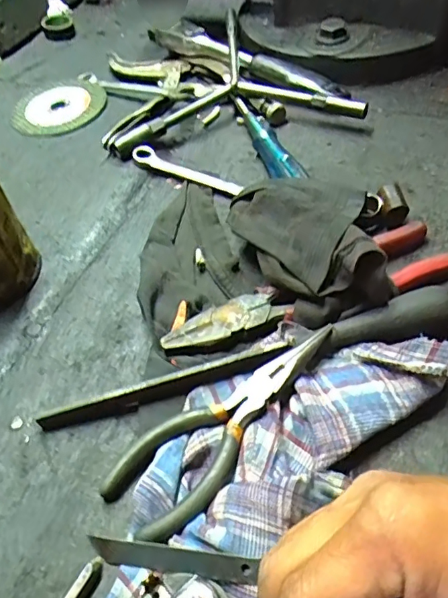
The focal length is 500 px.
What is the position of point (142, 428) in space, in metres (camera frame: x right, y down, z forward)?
(-0.047, 0.075, 0.286)

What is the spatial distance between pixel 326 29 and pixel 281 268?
1.019 feet

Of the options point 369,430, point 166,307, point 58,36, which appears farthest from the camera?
point 58,36

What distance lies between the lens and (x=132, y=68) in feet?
1.90

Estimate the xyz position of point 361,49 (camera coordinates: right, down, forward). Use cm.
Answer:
(13.0, -23.5, 48.6)

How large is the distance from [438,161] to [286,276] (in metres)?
0.19

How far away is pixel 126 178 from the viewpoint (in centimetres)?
44.6

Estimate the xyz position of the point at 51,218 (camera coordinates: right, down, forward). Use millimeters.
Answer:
(-143, -66, 419)

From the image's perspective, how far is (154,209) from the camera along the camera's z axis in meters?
0.42

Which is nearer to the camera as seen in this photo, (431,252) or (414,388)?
(414,388)

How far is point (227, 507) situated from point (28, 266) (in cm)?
22.6

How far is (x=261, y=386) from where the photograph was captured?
0.899ft

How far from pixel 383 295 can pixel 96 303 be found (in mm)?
193

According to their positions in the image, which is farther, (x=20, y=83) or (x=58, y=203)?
(x=20, y=83)

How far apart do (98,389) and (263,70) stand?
1.231 feet

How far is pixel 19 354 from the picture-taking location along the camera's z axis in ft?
1.08

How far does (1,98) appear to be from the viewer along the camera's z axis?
0.57 m

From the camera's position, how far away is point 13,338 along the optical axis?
0.34 m

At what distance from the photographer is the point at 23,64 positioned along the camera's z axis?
63.8 cm

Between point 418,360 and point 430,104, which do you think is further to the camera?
point 430,104

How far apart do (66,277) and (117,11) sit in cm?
53.8

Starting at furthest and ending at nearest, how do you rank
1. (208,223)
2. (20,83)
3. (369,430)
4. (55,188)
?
(20,83), (55,188), (208,223), (369,430)

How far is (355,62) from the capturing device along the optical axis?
0.49m
